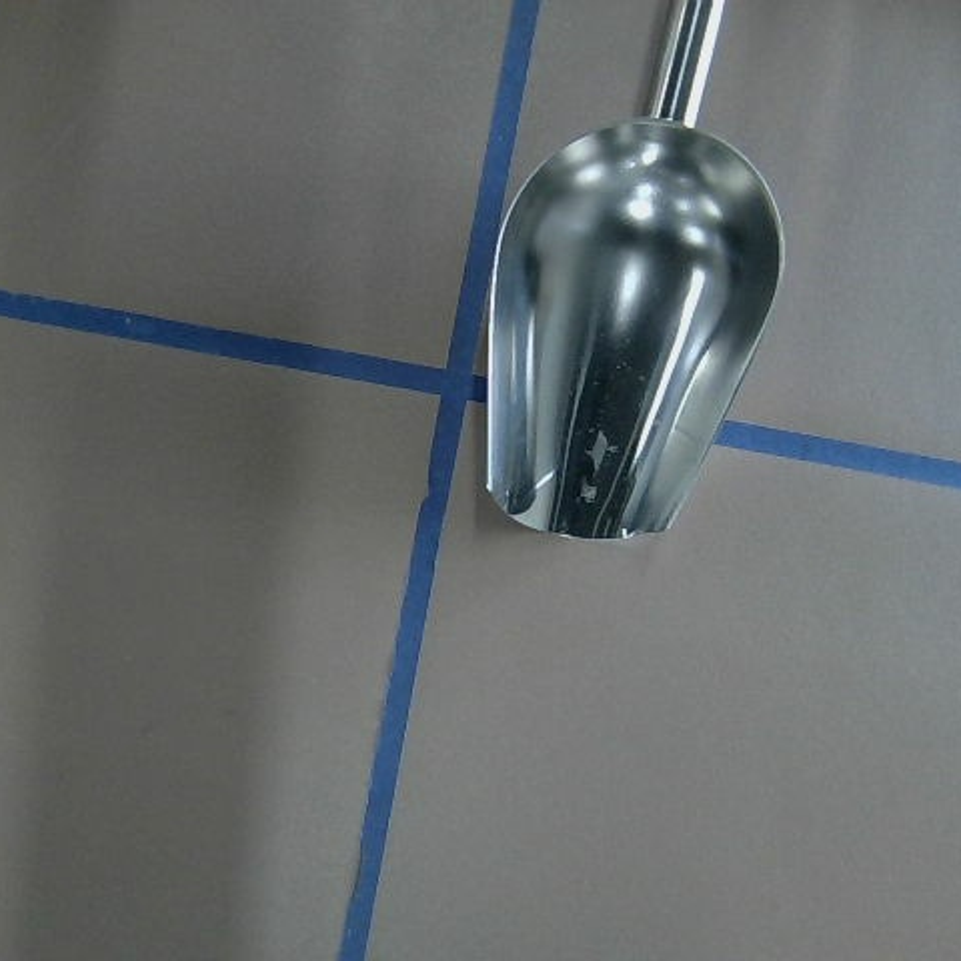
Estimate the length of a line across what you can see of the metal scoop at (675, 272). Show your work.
True size ≈ 9.6 cm
Endpoints: (495, 247), (774, 287)
Size in pixels = √((774 - 495)² + (287 - 247)²) = 282 px
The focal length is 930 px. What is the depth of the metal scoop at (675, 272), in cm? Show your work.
Distance = focal length × true size / size in pixels = 930 × 9.6 / 282 = 31.7 cm
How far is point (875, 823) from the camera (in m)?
0.36
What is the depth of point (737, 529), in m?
0.36
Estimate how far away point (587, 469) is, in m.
0.33
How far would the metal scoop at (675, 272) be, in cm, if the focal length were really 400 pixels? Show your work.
Distance = focal length × true size / size in pixels = 400 × 9.6 / 282 = 13.6 cm
